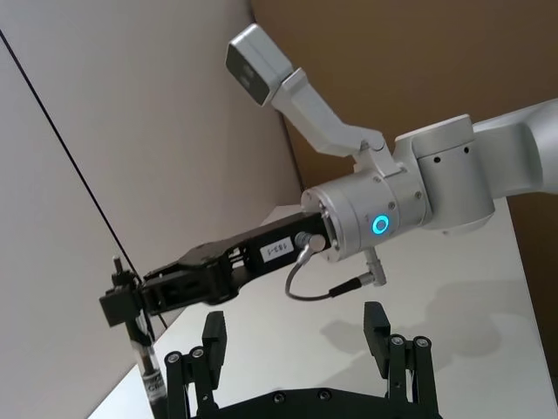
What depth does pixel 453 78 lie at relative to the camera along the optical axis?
0.661 meters

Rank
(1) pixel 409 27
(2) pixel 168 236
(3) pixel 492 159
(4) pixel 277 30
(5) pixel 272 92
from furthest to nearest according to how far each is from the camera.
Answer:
(4) pixel 277 30, (1) pixel 409 27, (2) pixel 168 236, (3) pixel 492 159, (5) pixel 272 92

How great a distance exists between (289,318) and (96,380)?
0.887 ft

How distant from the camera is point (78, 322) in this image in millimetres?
436

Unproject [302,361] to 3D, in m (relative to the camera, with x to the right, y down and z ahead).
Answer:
(0.027, 0.194, 0.422)

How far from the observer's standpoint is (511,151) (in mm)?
258

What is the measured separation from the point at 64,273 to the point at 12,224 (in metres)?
0.084

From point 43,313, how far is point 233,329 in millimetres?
245

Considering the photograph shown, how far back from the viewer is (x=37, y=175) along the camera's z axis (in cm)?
41.0

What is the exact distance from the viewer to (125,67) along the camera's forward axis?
52.3cm

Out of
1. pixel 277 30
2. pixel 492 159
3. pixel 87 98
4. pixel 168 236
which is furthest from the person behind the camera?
pixel 277 30

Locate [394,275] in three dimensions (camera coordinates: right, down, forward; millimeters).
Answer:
(175, 108, 525)

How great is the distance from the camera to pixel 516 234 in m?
0.732

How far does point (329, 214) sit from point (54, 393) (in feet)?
1.344

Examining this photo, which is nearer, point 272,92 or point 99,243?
point 272,92

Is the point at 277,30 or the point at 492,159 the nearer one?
the point at 492,159

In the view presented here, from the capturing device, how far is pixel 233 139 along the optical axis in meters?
0.742

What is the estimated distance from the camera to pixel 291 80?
0.770 feet

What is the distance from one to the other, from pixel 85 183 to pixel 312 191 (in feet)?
1.173

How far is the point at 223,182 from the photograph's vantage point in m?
0.710

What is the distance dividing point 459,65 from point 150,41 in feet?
1.835

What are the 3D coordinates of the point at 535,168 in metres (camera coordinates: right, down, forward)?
(0.190, -0.027, 0.252)

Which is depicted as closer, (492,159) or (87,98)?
(492,159)
